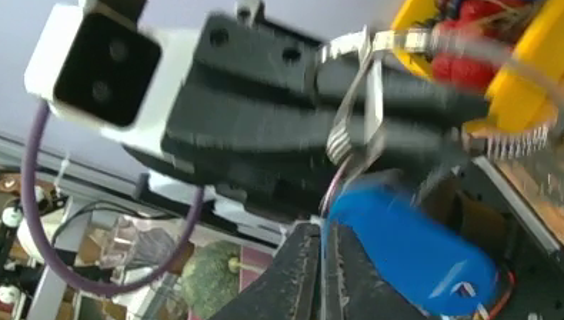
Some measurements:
- the spot at <450, 187> observed depth: 44.8 cm
- viewer distance to the spot at <246, 159>: 23.8 cm
- Euclidean distance the spot at <59, 89> to the spot at <52, 93>: 0.3 cm
- depth reading for the spot at <59, 89>: 24.2 cm
